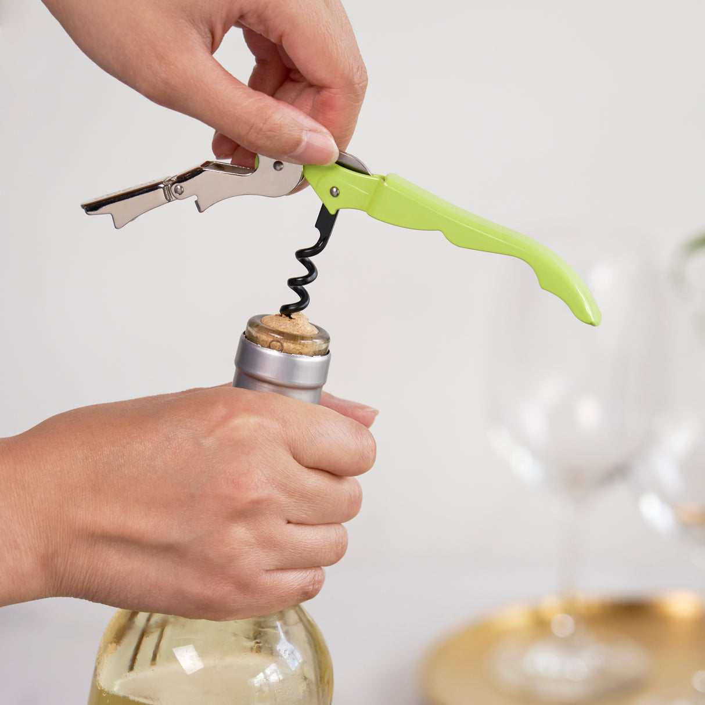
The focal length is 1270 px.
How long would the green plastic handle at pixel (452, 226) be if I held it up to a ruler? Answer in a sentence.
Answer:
The span of the green plastic handle at pixel (452, 226) along its longest direction is 11.1 cm.
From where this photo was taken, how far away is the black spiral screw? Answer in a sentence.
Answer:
In camera coordinates, the black spiral screw has a depth of 47.3 cm.
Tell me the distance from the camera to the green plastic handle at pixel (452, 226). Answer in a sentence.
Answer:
The depth at the green plastic handle at pixel (452, 226) is 43.1 cm.
